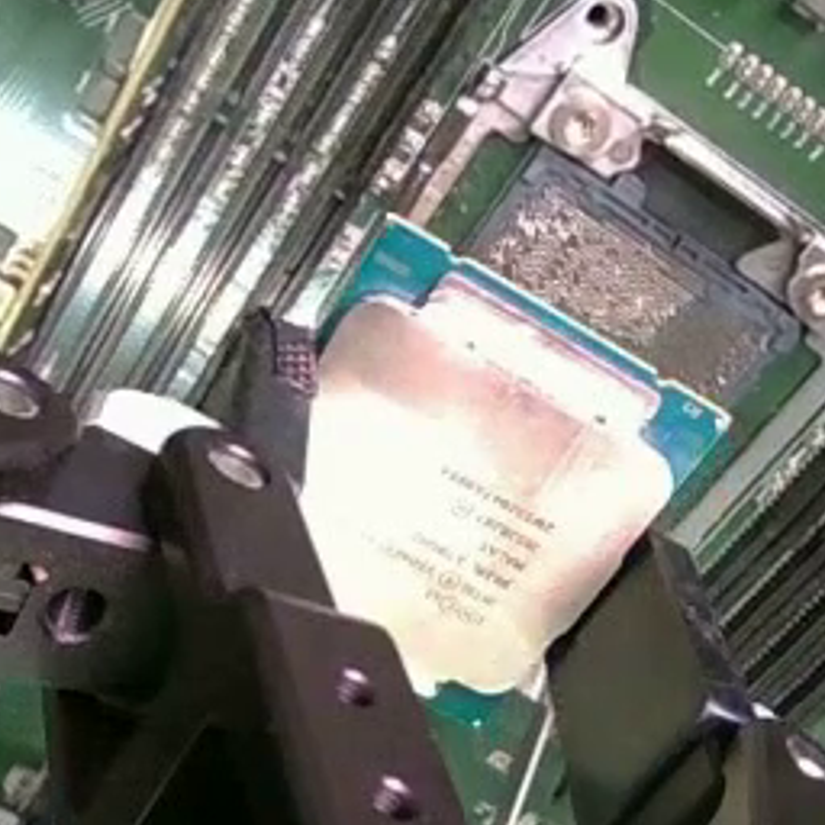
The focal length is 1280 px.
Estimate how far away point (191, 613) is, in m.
0.101
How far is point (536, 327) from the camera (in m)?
0.147
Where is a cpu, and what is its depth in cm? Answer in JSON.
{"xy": [491, 485], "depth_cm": 15.0}
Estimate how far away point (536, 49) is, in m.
0.184
